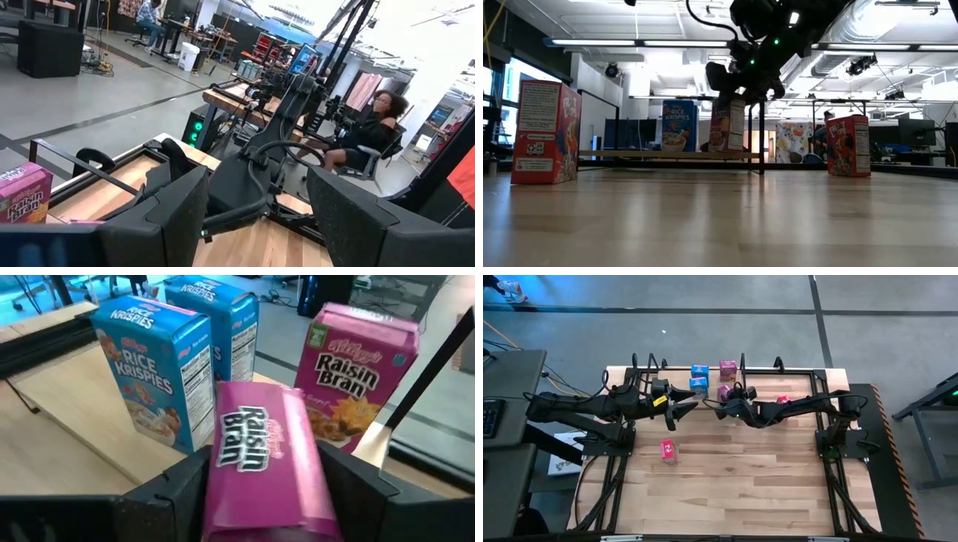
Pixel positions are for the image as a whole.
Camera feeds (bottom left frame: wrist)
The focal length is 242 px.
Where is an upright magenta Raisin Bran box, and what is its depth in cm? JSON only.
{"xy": [356, 375], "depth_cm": 17.0}
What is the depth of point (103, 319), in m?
0.147
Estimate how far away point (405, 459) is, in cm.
29.2
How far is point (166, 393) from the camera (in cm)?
16.4
